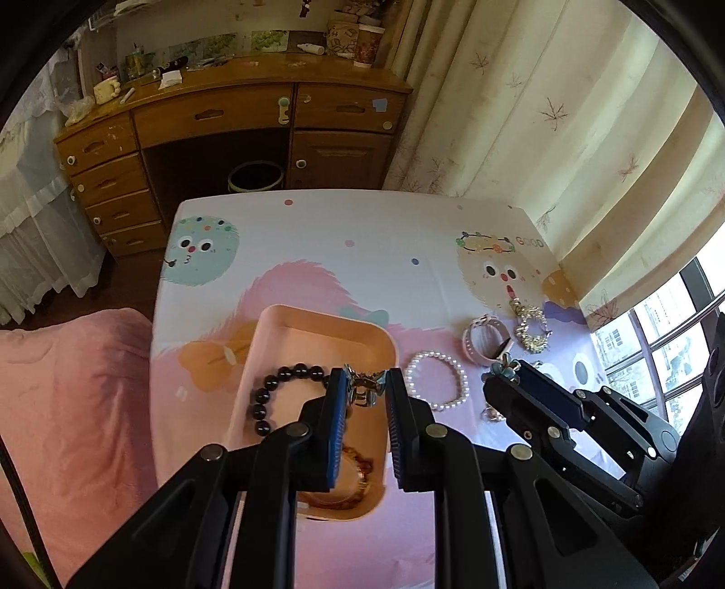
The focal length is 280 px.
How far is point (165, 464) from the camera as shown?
0.189 m

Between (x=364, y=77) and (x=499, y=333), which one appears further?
(x=364, y=77)

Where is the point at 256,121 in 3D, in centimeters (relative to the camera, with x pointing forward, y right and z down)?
(63.4, -30.3, -53.9)

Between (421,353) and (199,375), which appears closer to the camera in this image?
(199,375)

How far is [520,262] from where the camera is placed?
1.394 feet

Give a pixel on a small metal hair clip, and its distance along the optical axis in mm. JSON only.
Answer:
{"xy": [365, 385], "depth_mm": 128}

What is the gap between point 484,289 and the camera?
0.373 metres

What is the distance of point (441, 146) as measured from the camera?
0.609m

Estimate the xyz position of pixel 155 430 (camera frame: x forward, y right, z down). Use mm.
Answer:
(202, -206, 123)

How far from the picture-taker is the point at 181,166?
81.1cm

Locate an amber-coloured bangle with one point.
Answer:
(354, 471)

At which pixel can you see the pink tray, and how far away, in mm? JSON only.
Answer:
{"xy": [317, 326], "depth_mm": 275}

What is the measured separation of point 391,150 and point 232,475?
0.983 meters

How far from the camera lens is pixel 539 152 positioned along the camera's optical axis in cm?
39.4

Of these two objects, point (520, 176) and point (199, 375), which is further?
point (520, 176)

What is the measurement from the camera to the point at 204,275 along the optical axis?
0.295m

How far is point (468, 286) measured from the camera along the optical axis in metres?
0.368

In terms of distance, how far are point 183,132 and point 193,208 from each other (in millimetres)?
513

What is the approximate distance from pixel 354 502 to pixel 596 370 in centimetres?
45.0

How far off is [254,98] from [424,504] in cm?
91.7
